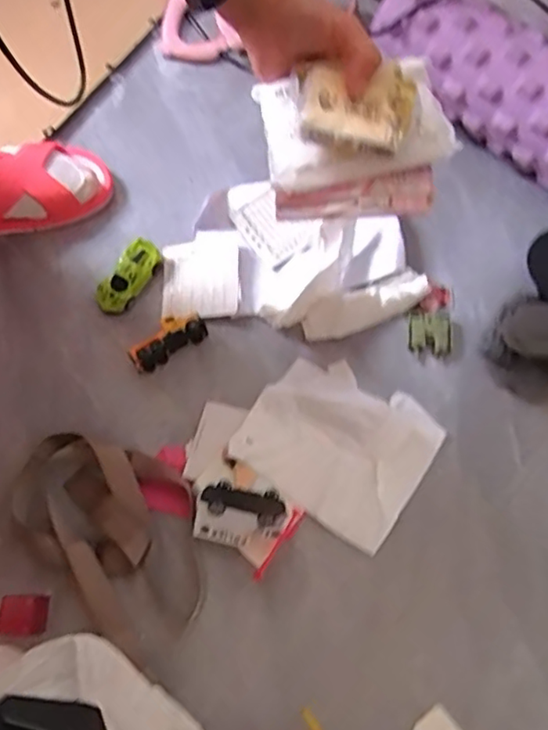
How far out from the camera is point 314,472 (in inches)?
21.61

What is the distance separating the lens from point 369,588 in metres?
0.52

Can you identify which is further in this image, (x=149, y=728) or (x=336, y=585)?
(x=336, y=585)

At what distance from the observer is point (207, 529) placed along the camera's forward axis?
523 millimetres

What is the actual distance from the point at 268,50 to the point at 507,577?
0.46m

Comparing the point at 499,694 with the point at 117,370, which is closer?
the point at 499,694

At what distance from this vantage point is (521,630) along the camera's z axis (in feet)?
1.67

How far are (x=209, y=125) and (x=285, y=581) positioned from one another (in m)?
0.48

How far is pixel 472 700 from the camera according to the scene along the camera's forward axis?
0.49 meters

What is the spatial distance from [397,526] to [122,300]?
33.7 cm

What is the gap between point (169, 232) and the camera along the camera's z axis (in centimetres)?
63.3

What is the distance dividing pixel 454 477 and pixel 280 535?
163mm

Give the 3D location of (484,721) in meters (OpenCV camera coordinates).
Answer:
(0.167, 0.284, 0.487)

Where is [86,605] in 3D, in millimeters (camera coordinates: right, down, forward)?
(-159, 204, 517)

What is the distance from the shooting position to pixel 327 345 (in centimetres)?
59.2

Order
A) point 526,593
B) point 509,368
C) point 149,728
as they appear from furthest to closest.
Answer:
point 509,368 → point 526,593 → point 149,728

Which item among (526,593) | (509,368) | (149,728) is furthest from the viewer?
(509,368)

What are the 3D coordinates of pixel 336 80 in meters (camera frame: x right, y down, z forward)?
(0.043, -0.197, 0.426)

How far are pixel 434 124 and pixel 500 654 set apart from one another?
42.1 cm

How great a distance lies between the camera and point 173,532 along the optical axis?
542 millimetres

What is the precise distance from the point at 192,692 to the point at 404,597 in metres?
0.20

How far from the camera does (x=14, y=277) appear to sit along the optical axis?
634 millimetres

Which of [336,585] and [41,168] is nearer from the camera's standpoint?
[336,585]
